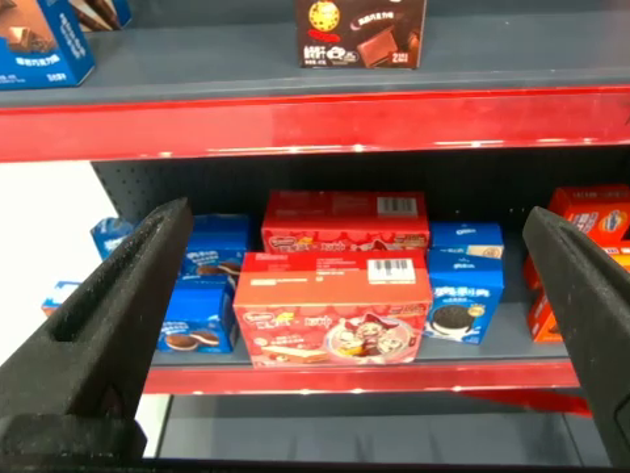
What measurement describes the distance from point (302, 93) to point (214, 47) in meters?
0.107

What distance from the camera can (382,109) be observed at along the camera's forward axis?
0.990 feet

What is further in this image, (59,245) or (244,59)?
(59,245)

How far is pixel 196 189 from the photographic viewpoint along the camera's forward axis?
726 mm

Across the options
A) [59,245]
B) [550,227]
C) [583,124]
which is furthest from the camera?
[59,245]

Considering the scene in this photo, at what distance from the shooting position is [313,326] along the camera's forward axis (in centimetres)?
51.3

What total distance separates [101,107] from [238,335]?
0.392 metres

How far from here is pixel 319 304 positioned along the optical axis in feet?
1.590

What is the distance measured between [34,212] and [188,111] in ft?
1.748

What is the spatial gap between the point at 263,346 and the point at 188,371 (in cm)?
13.0

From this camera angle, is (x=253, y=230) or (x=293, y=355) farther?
(x=253, y=230)

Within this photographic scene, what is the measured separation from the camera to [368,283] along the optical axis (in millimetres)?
500

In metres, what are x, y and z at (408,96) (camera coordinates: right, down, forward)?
(0.064, -0.095, 0.298)

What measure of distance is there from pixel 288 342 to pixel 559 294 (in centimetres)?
45.6

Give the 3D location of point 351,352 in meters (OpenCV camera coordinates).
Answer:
(0.045, 0.149, 0.554)

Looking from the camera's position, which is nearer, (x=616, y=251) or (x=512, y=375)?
(x=616, y=251)

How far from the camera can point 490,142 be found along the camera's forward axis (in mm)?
308

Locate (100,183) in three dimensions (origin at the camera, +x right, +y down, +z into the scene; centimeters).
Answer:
(-35.8, -8.8, 73.0)

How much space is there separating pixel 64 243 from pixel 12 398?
0.801 meters

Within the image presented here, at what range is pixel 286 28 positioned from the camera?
0.381m

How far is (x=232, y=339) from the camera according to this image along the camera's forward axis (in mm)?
607

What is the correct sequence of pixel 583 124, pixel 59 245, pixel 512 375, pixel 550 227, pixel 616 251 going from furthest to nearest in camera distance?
1. pixel 59 245
2. pixel 512 375
3. pixel 616 251
4. pixel 583 124
5. pixel 550 227

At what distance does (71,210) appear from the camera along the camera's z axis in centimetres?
75.3
